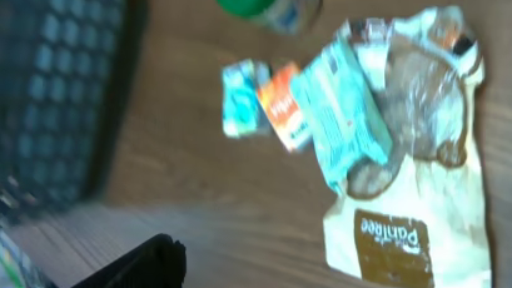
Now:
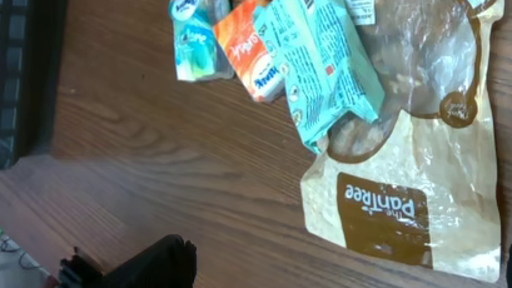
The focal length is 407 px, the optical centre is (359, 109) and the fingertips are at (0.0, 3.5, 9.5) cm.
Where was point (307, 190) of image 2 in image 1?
[328, 227]
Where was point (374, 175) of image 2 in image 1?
[385, 209]
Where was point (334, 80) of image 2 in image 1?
[353, 131]
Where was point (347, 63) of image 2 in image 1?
[363, 117]
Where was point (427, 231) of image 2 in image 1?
[429, 257]
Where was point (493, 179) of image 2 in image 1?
[482, 212]
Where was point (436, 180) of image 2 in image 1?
[435, 212]
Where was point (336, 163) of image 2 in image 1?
[353, 200]
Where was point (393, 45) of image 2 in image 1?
[399, 104]
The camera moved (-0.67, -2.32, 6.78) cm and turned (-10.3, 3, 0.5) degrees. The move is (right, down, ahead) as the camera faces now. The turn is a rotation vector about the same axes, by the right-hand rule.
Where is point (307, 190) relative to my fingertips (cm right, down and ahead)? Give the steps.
Same point in image 1: (328, 227)
Lens distortion: small
Without the rotation = (328, 227) rotated by (10.3, -3, -0.5) degrees = (309, 152)
Shift in y = 152 − 190 = -38 px
Pixels from centre = 152 − 109 = 43 px
Depth = (focal length × move down − pixels from centre × move ahead) ÷ shift = (407 × (-2.32) − 43 × 6.78) ÷ (-38) = (-944.24 − 291.54) ÷ (-38) = -1235.78 ÷ (-38) = 32.5 cm
Right of the camera = (x − centre x) × depth ÷ focal length = (307 − 359) × 32.5 ÷ 407 = -4.2 cm
Down from the camera = (y − centre y) × depth ÷ focal length = (190 − 109) × 32.5 ÷ 407 = 6.5 cm
Offset = (right, down, depth) − fingertips = (-4.2, 6.5, 32.5) − (0.0, 3.5, 9.5) = (-4.2, 3.0, 23.0) cm
Would the fingertips close on that exact spot? no
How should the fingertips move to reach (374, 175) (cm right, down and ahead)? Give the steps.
Same point in image 1: (385, 209)
Lens distortion: small
Without the rotation = (385, 209) rotated by (10.3, -3, -0.5) degrees = (364, 134)
Shift in y = 134 − 175 = -41 px
Pixels from centre = 134 − 109 = 25 px
Depth = (focal length × move down − pixels from centre × move ahead) ÷ shift = (407 × (-2.32) − 25 × 6.78) ÷ (-41) = (-944.24 − 169.5) ÷ (-41) = -1113.74 ÷ (-41) = 27.2 cm
Right of the camera = (x − centre x) × depth ÷ focal length = (374 − 359) × 27.2 ÷ 407 = 1.0 cm
Down from the camera = (y − centre y) × depth ÷ focal length = (175 − 109) × 27.2 ÷ 407 = 4.4 cm
Offset = (right, down, depth) − fingertips = (1.0, 4.4, 27.2) − (0.0, 3.5, 9.5) = (1.0, 0.9, 17.7) cm
Would the fingertips close on that exact spot? no
